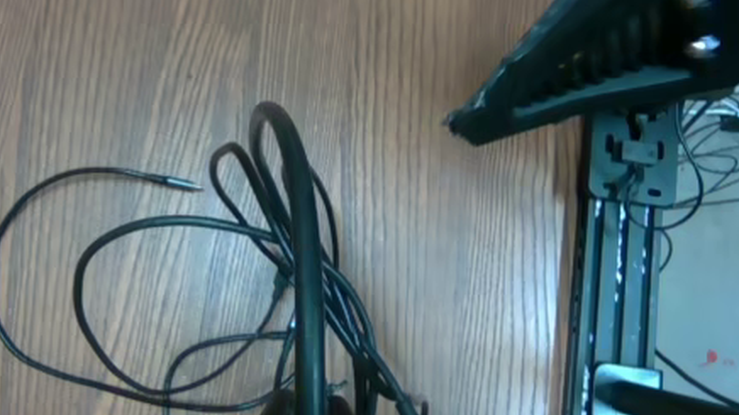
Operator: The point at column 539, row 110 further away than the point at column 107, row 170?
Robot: No
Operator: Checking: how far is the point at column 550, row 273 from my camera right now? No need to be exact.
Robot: 47 cm
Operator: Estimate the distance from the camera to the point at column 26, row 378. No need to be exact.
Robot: 41 cm
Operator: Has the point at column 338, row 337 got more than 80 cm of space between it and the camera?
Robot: No
